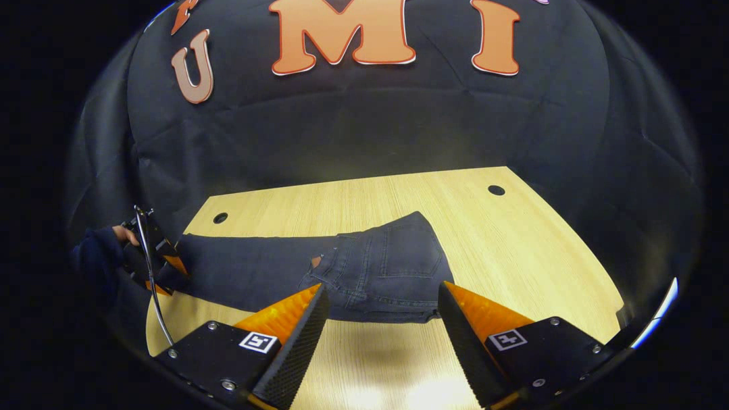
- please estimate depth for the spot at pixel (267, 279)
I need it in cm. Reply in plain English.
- From where the picture was taken, the spot at pixel (267, 279) is about 38.9cm away.
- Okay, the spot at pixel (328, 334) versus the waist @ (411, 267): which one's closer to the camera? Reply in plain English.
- Between the spot at pixel (328, 334) and the waist @ (411, 267), the one that comes first in depth is the spot at pixel (328, 334).
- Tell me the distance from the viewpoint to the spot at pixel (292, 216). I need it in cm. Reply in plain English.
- The estimated depth of the spot at pixel (292, 216) from the camera is 58.0cm.
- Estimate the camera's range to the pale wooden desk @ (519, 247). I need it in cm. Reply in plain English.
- From where the picture was taken, the pale wooden desk @ (519, 247) is about 40.2cm away.
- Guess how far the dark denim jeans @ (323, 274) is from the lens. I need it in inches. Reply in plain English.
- The depth of the dark denim jeans @ (323, 274) is 15.7in.
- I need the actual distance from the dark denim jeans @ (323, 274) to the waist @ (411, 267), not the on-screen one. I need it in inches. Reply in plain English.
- The Euclidean distance from the dark denim jeans @ (323, 274) to the waist @ (411, 267) measures 6.6in.
